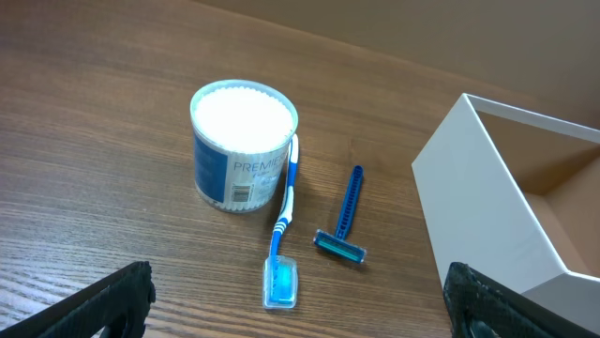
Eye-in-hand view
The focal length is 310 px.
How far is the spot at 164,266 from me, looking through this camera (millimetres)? 217 millimetres
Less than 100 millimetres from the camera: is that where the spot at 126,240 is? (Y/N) N
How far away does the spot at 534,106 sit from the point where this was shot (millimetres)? 584 millimetres
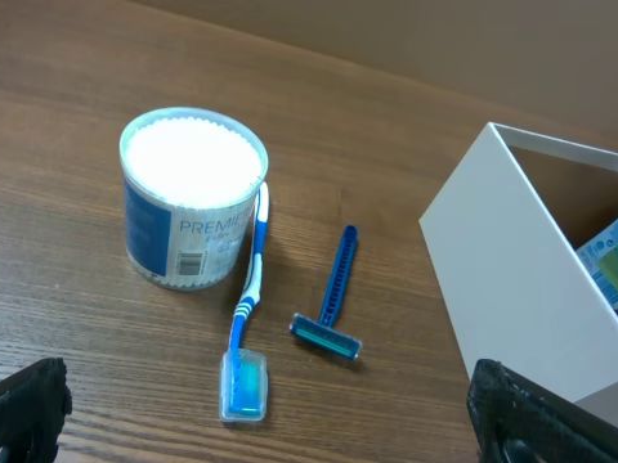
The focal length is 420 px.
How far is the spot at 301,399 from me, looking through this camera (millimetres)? 232 millimetres
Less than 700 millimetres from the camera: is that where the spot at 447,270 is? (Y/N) Y
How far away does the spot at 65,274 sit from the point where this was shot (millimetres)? 237 millimetres
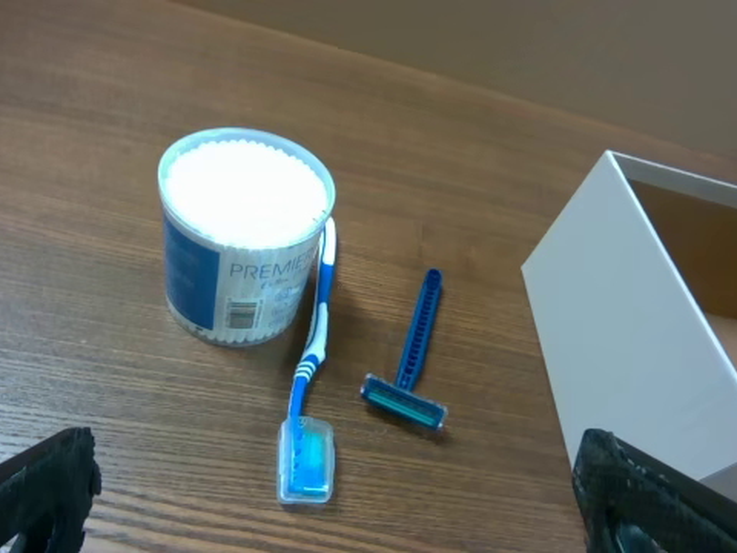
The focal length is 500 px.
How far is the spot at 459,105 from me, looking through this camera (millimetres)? 538 millimetres
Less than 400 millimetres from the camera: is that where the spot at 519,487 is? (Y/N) Y
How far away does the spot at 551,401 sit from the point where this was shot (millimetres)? 295 millimetres
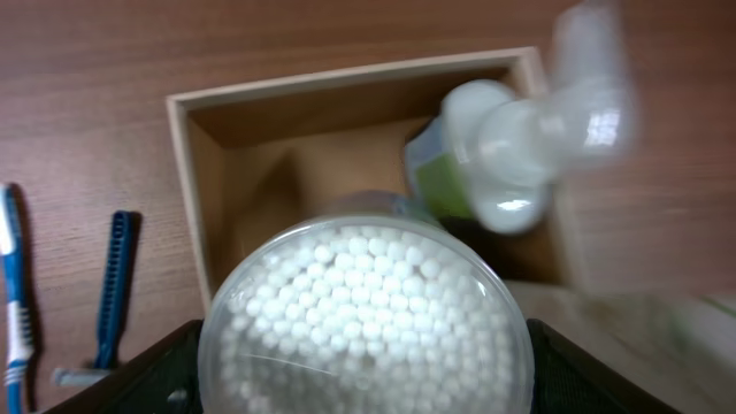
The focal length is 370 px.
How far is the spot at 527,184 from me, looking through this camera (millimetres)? 168 millimetres
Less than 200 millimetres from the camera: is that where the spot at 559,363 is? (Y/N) Y
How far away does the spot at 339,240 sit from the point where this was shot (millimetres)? 86 millimetres
